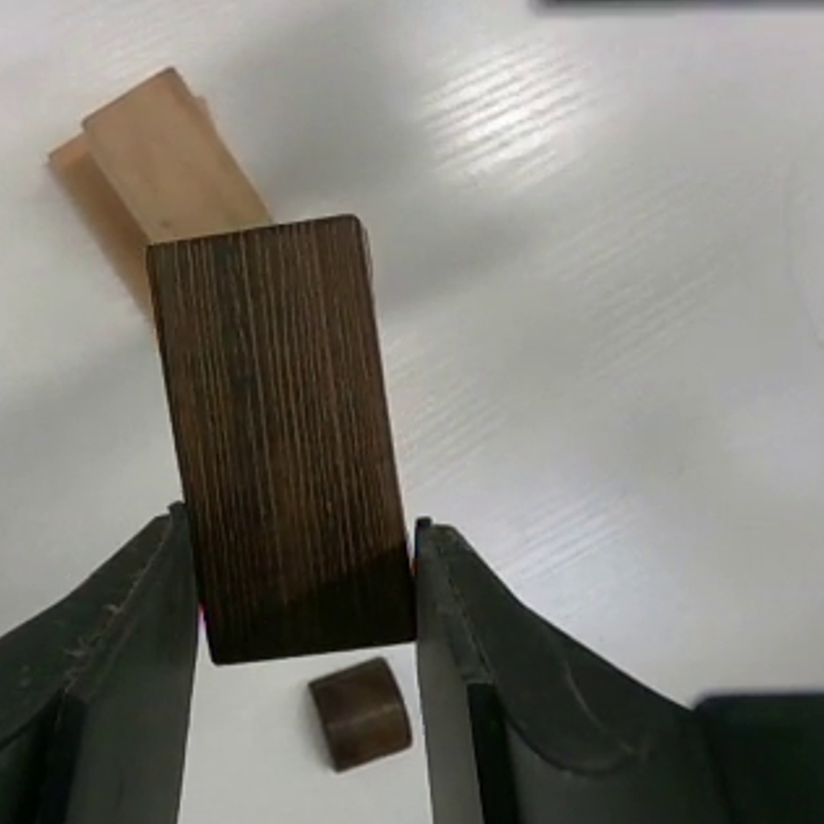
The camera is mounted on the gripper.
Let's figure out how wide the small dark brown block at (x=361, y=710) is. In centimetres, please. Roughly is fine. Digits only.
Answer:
3
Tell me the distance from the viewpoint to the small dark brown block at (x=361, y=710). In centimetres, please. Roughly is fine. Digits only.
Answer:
36
